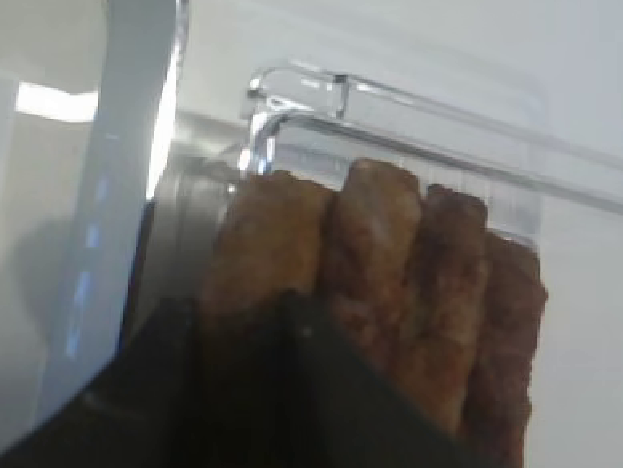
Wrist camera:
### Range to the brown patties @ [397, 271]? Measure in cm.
About 13.1 cm.

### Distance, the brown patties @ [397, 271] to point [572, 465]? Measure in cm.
roughly 16.1 cm

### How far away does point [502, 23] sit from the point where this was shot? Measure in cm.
It's 24.4 cm away.

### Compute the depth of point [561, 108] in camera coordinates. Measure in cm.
About 25.7 cm.

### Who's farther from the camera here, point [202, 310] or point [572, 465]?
Point [572, 465].

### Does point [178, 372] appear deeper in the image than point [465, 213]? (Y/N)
N.

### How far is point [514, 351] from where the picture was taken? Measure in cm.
Roughly 15.0 cm from the viewpoint.

